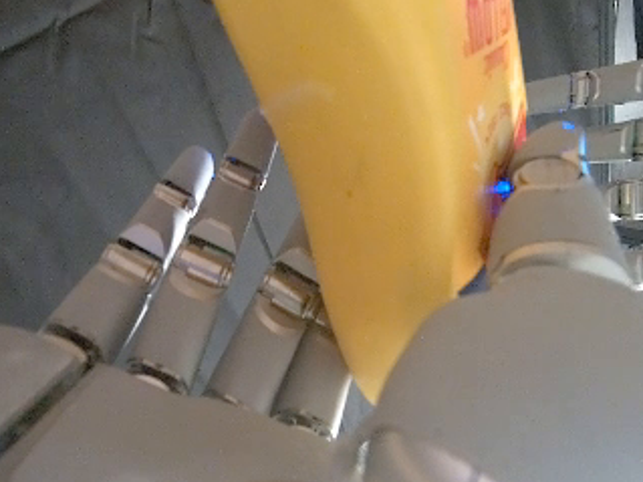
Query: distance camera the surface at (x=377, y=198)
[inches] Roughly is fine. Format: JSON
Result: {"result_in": 3}
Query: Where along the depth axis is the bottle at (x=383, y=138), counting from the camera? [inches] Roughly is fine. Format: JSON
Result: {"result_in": 3}
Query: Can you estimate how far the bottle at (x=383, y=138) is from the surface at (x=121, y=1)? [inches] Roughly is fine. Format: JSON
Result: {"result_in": 19}
